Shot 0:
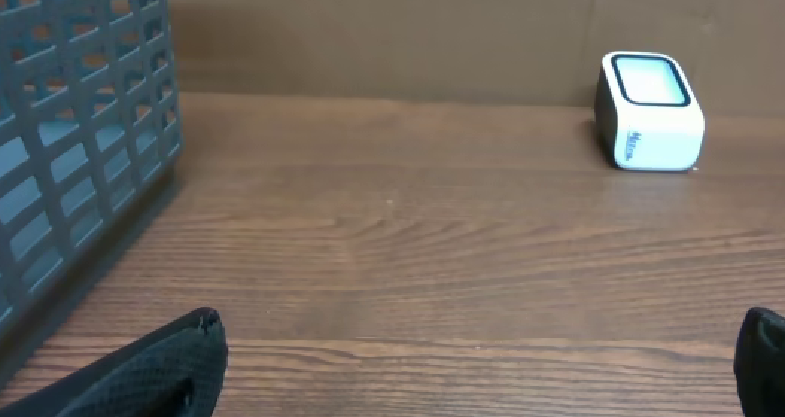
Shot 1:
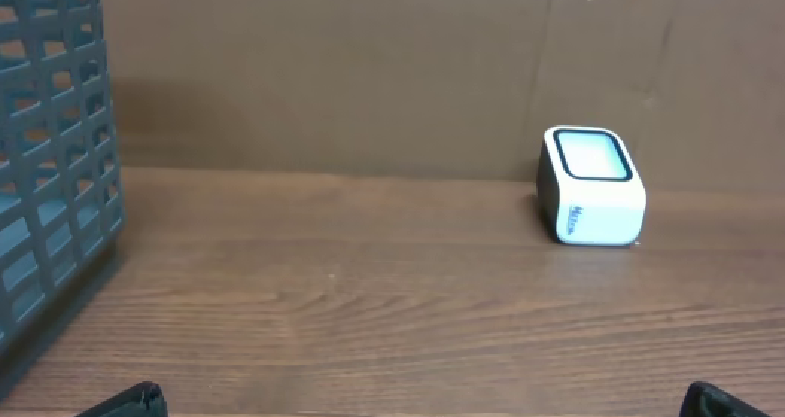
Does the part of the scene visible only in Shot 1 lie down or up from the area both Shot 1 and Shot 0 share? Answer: Up
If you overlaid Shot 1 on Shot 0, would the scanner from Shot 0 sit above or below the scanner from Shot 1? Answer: Above
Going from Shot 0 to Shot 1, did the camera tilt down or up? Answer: Up
